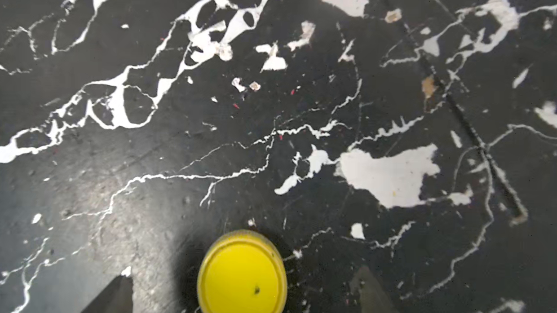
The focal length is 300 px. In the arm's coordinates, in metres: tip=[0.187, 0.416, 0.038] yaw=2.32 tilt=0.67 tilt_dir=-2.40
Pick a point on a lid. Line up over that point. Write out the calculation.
Lid: pixel (242, 285)
Where the gripper would land: (250, 277)
Offset right in the picture ≈ -0.002 m
Offset up in the picture ≈ -0.002 m
Picture right, in the arm's axes = (cos(yaw), sin(yaw)) = (cos(2.32), sin(2.32)) = (-0.681, 0.732)
Picture up, in the arm's axes = (-sin(yaw), cos(yaw)) = (-0.732, -0.681)
Move = offset right × picture right + offset up × picture up = -0.002 × (-0.681, 0.732) + (-0.002) × (-0.732, -0.681) = (0.003, 0.000) m
Target = tip + move = (0.187, 0.416) + (0.003, 0.000) = (0.190, 0.416) m
Distance to move = √(0.003² + 0.000²) = 0.003 m
Lined up already (within 0.02 m)? 0.003 < 0.02, so yes
